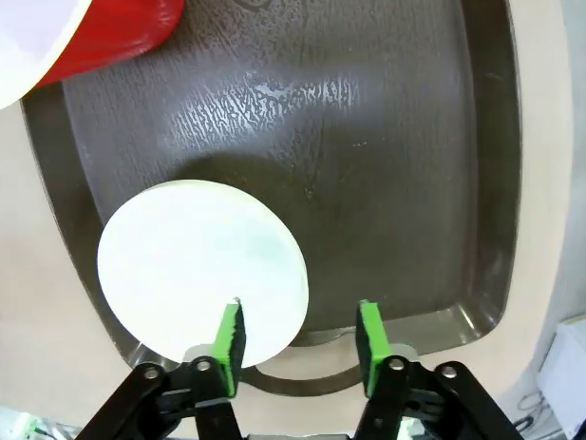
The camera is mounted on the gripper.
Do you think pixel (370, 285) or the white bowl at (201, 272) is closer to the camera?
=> The white bowl at (201, 272) is nearer the lens.
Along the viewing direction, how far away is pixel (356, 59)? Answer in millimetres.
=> It's about 171 millimetres away.
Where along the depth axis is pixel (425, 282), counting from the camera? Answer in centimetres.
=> Its depth is about 22.6 centimetres.
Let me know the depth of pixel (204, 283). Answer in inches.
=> Estimated at 6.5 inches.
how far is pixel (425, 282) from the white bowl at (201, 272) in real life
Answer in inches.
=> About 6.0 inches.
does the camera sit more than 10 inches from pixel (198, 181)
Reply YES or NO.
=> NO
